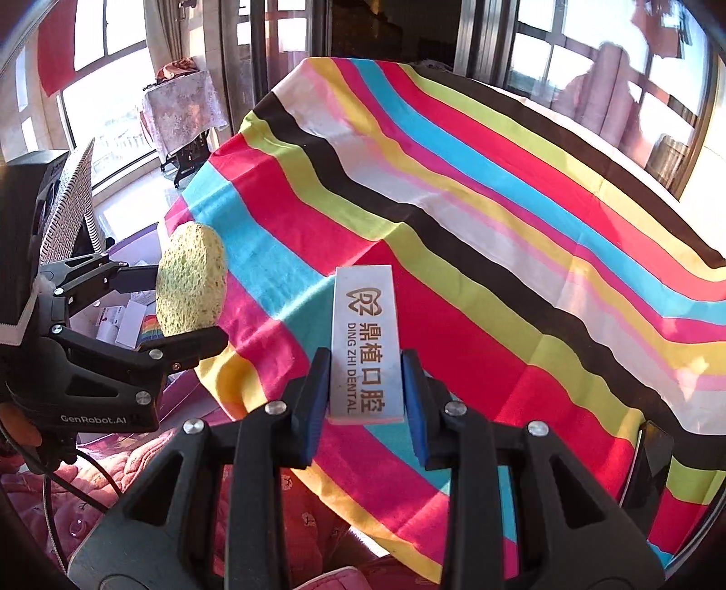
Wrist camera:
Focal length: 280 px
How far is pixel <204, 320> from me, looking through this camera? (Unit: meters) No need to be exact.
Looks like 0.13 m.
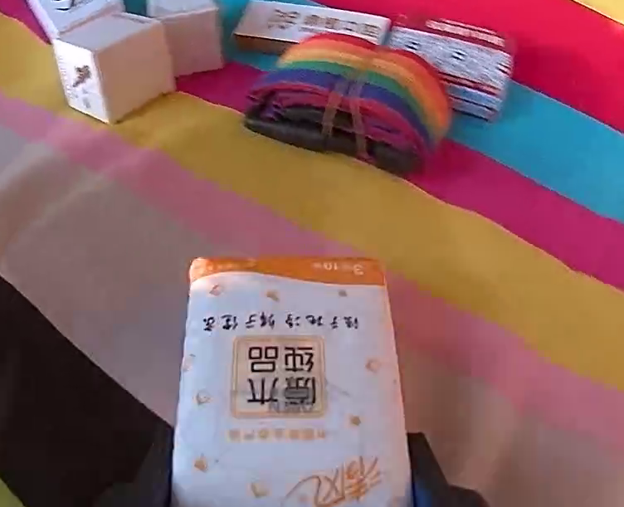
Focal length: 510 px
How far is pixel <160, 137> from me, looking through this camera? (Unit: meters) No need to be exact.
Looks like 0.21 m.
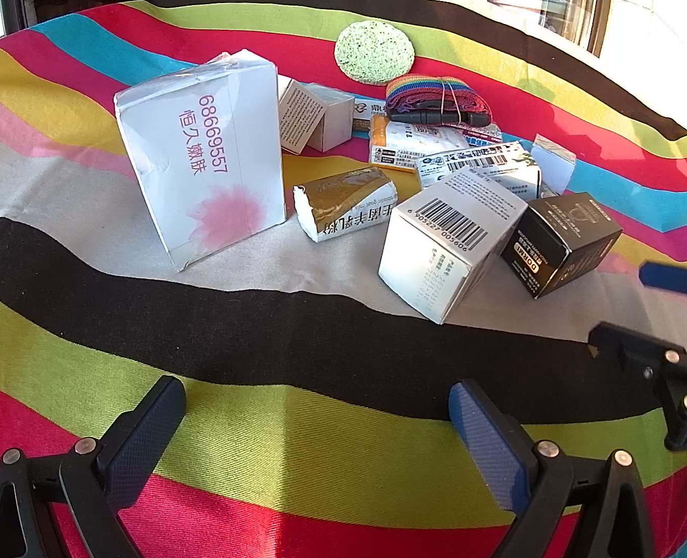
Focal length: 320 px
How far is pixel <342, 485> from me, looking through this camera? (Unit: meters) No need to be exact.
Looks like 0.09 m.
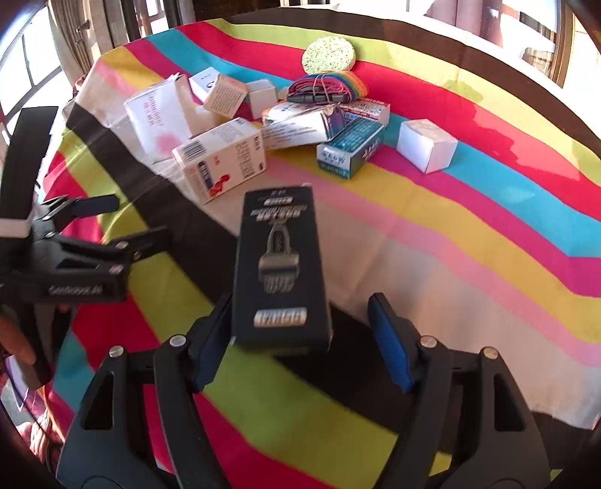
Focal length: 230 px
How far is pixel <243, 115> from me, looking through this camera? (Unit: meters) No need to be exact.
Looks like 0.27 m.
